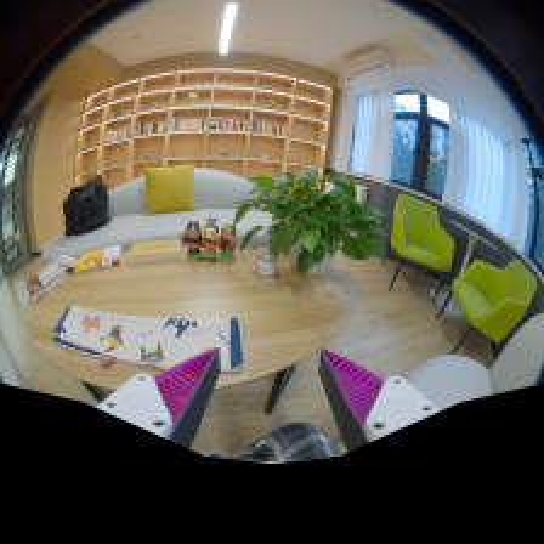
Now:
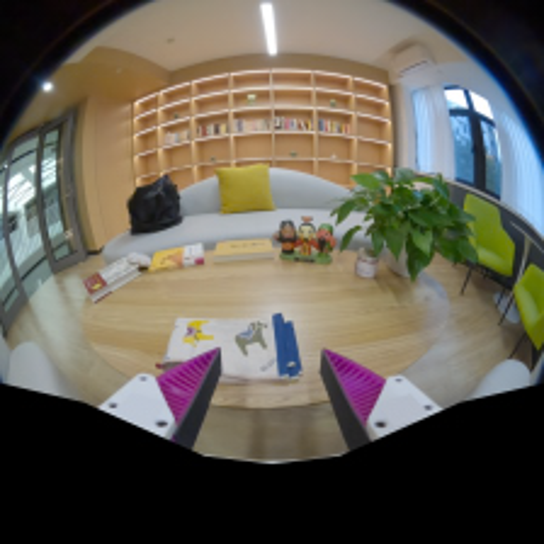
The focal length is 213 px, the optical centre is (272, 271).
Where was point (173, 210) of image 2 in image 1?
[102, 210]
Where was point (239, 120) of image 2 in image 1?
[177, 118]
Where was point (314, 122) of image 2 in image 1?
[249, 122]
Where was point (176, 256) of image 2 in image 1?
[97, 257]
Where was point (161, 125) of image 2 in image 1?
[104, 122]
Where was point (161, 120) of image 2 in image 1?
[106, 116]
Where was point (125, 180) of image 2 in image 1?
[66, 179]
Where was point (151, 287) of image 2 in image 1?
[76, 288]
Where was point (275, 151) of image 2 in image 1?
[207, 151]
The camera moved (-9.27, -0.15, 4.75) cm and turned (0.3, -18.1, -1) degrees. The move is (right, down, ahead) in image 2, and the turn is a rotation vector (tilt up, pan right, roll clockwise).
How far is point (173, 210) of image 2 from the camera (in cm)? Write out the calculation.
Same point in image 1: (102, 210)
Lens distortion: too large to triangulate
Depth by eye ≈ 126.8 cm
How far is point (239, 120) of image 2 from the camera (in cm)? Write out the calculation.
Same point in image 1: (177, 118)
Lens distortion: too large to triangulate
Depth by eye ≈ 242.6 cm
